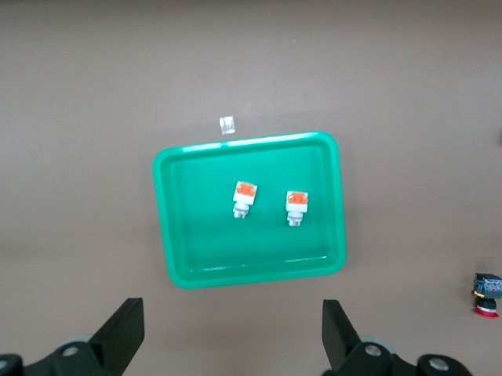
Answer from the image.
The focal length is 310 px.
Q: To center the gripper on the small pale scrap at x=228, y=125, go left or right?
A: Left for the small pale scrap at x=228, y=125.
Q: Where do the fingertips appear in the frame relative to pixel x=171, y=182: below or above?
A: The fingertips appear below pixel x=171, y=182 in the frame.
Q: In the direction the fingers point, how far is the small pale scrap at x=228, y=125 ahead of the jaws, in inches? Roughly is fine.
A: 17 in in the pointing direction.
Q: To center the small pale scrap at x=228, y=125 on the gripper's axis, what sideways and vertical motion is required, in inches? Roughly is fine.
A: Go 1 in left and 6 in up.
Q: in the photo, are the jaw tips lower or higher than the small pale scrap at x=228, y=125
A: The jaw tips are lower in the photo.
